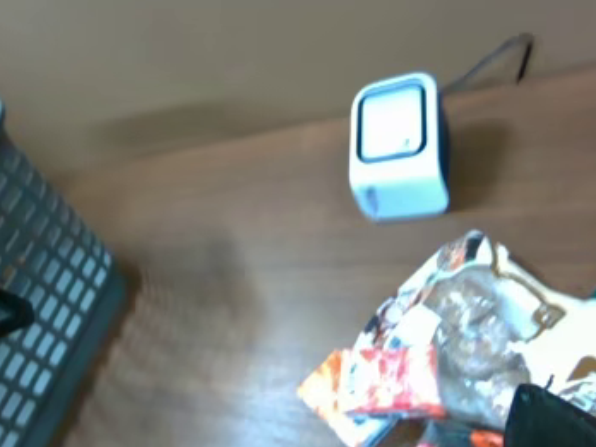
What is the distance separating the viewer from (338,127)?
714 mm

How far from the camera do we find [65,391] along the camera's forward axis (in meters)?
0.64

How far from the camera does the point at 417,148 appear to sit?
53.1 centimetres

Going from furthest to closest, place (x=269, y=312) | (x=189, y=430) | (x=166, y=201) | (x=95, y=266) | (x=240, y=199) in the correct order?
(x=166, y=201), (x=240, y=199), (x=95, y=266), (x=269, y=312), (x=189, y=430)

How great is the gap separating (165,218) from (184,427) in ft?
1.06

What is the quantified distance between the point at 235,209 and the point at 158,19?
0.26 metres

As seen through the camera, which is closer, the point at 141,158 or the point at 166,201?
the point at 166,201

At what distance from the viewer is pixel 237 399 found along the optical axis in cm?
53.6

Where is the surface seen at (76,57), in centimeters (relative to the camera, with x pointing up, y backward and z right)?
(23.7, -75.4, -31.5)

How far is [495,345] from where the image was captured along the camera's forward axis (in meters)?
0.43

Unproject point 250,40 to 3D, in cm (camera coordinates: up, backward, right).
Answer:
(22.0, -65.7, -5.7)

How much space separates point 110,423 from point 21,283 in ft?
0.59

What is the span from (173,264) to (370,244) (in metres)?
0.27

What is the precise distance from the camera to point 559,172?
524 millimetres

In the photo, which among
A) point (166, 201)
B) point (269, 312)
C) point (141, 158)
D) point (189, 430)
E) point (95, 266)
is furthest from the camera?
point (141, 158)

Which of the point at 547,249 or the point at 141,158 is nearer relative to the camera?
the point at 547,249

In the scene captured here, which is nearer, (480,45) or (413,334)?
(413,334)

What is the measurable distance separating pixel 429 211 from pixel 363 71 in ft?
0.65

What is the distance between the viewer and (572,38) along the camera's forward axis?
0.56 m

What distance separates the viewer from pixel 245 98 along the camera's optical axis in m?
0.74

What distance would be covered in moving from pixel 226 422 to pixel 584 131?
1.410 feet

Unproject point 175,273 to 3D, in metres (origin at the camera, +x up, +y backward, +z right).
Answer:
(-0.062, -0.694, -0.156)

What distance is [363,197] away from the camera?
568 millimetres
